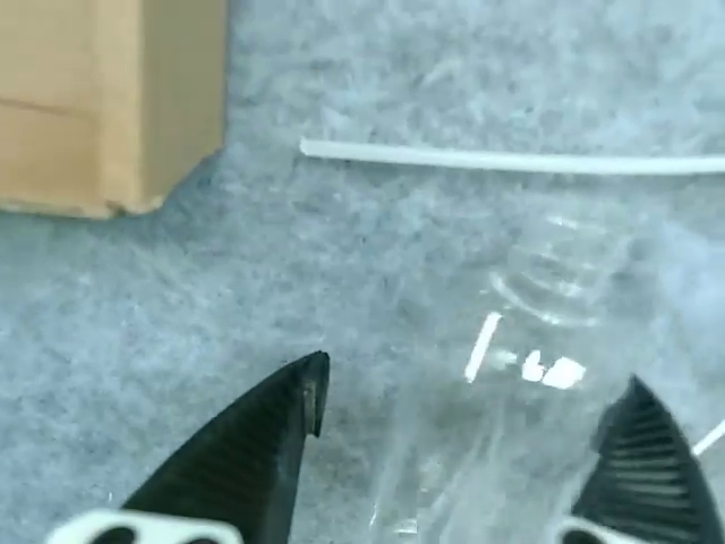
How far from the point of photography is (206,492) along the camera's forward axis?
0.083 m

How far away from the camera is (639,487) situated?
83 millimetres

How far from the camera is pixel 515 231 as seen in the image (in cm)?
11.2

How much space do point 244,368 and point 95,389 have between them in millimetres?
42

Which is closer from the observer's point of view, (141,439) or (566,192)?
(566,192)

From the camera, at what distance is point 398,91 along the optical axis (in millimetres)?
101

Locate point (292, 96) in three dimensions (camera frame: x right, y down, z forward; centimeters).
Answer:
(-1.6, -3.5, 10.2)

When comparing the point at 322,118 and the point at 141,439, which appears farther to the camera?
the point at 141,439

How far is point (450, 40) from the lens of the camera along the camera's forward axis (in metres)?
0.096

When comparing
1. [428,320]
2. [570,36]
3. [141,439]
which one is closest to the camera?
[570,36]

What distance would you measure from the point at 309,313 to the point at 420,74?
0.197 ft

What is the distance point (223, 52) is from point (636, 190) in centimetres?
8.7

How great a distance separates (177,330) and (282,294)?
3.0 cm

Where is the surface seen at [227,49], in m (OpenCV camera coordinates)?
(-0.029, -0.043, 0.099)

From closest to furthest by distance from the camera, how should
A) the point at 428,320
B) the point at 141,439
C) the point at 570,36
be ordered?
the point at 570,36 < the point at 428,320 < the point at 141,439

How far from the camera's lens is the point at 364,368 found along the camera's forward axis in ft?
0.429

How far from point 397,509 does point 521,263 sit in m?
0.086

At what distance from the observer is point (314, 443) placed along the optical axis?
0.143 m

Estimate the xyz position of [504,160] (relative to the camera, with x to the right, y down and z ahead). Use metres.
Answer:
(0.027, -0.023, 0.105)

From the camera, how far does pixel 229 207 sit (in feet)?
0.372

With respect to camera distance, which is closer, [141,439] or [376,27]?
[376,27]

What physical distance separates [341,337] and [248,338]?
2.3cm

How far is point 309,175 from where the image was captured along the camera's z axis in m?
0.109
